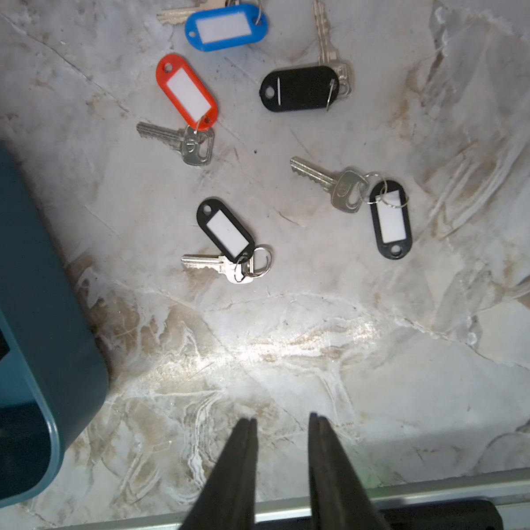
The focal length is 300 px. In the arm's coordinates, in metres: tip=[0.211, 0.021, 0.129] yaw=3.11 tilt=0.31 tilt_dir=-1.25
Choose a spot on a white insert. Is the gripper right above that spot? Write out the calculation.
White insert: at (229, 26)
Going straight down, the gripper lands at: (304, 309)
Offset right in the picture: about -0.046 m
Offset up in the picture: about 0.164 m
Picture right, in the arm's axes = (cos(yaw), sin(yaw)) = (cos(3.11), sin(3.11)) = (-1.000, 0.032)
Picture up, in the arm's axes = (-sin(yaw), cos(yaw)) = (-0.032, -1.000)
Move = offset right * picture right + offset up * picture up = -0.046 * (-1.000, 0.032) + 0.164 * (-0.032, -1.000) = (0.041, -0.165) m
Target = tip + move = (0.211, 0.021) + (0.041, -0.165) = (0.252, -0.144) m
Distance to move = sqrt(0.041^2 + (-0.165)^2) = 0.170 m
Lined up (within 0.02 m)? 0.170 >= 0.02, so no
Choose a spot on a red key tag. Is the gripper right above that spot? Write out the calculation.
Red key tag: at (179, 81)
Going straight down, the gripper lands at: (304, 309)
Offset right in the picture: about -0.081 m
Offset up in the picture: about 0.139 m
Picture right, in the arm's axes = (cos(yaw), sin(yaw)) = (cos(3.11), sin(3.11)) = (-1.000, 0.032)
Picture up, in the arm's axes = (-sin(yaw), cos(yaw)) = (-0.032, -1.000)
Move = offset right * picture right + offset up * picture up = -0.081 * (-1.000, 0.032) + 0.139 * (-0.032, -1.000) = (0.077, -0.142) m
Target = tip + move = (0.211, 0.021) + (0.077, -0.142) = (0.288, -0.121) m
Distance to move = sqrt(0.077^2 + (-0.142)^2) = 0.162 m
Lined up (within 0.02 m)? 0.162 >= 0.02, so no
